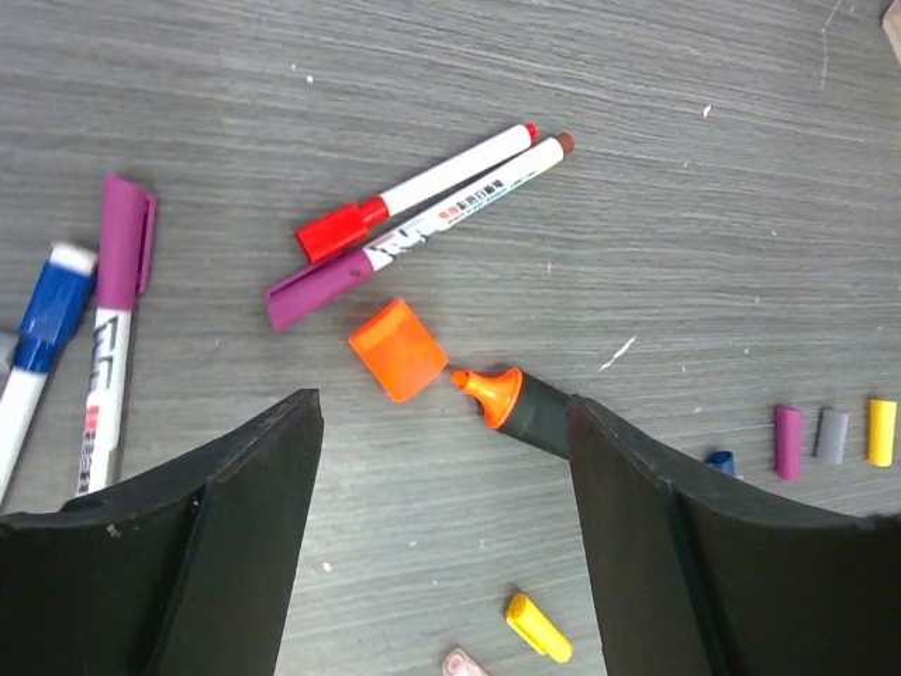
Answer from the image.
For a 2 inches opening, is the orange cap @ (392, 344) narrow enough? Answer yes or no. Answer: Yes.
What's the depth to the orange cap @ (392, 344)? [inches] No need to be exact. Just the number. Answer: 8
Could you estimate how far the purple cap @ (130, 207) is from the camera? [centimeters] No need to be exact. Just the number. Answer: 17
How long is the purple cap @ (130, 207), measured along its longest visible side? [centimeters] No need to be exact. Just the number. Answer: 4
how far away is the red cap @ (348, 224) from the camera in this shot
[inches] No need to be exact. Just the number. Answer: 8
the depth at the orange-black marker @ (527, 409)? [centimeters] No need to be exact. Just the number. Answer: 23
